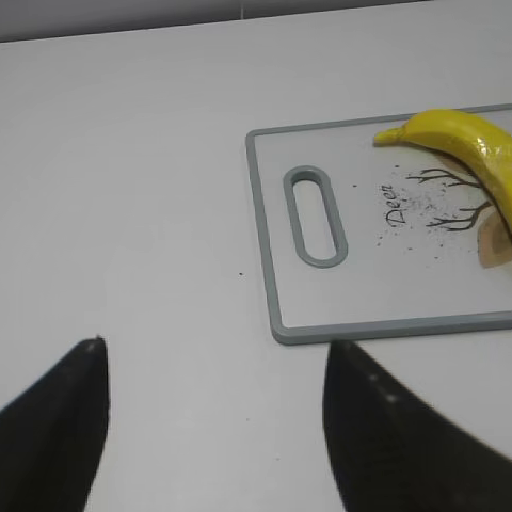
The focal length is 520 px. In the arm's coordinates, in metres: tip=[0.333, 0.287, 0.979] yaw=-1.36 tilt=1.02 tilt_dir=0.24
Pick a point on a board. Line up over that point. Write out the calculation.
Board: pixel (273, 268)
Spot straight below the gripper: below the image
Error right in the image ~ 0.038 m
Error up in the image ~ 0.184 m
Image right, in the arm's axes = (cos(yaw), sin(yaw)) = (cos(-1.36), sin(-1.36)) = (0.209, -0.978)
Image up, in the arm's axes = (-sin(yaw), cos(yaw)) = (0.978, 0.209)
Move = error right * image right + error up * image up = 0.038 * (0.209, -0.978) + 0.184 * (0.978, 0.209) = (0.188, 0.001) m
New position = tip + move = (0.333, 0.287) + (0.188, 0.001) = (0.521, 0.288) m
Length of the move = sqrt(0.188**2 + 0.001**2) = 0.188 m
Lined up before moving (within 0.02 m)? 0.188 >= 0.02, so no
